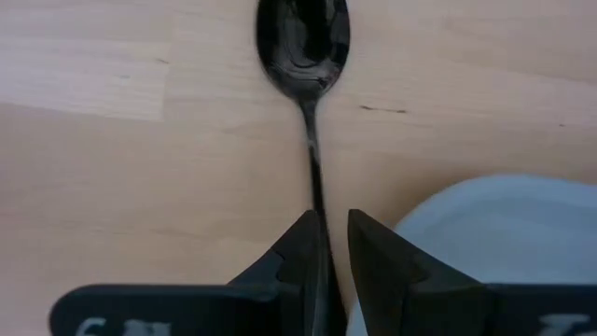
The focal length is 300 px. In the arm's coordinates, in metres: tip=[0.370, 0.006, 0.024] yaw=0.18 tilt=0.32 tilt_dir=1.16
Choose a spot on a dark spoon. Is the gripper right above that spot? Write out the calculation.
Dark spoon: at (303, 26)
Where the gripper would land: (311, 208)
Error right in the picture ≈ -0.006 m
Error up in the picture ≈ 0.075 m
Picture right, in the arm's axes = (cos(yaw), sin(yaw)) = (cos(0.18), sin(0.18)) = (0.984, 0.179)
Picture up, in the arm's axes = (-sin(yaw), cos(yaw)) = (-0.179, 0.984)
Move = error right × picture right + error up × picture up = -0.006 × (0.984, 0.179) + 0.075 × (-0.179, 0.984) = (-0.019, 0.073) m
Target = tip + move = (0.370, 0.006) + (-0.019, 0.073) = (0.351, 0.079) m
Length of the move = √((-0.019)² + 0.073²) = 0.075 m
Lined up (within 0.02 m)? 0.075 ≥ 0.02, so no
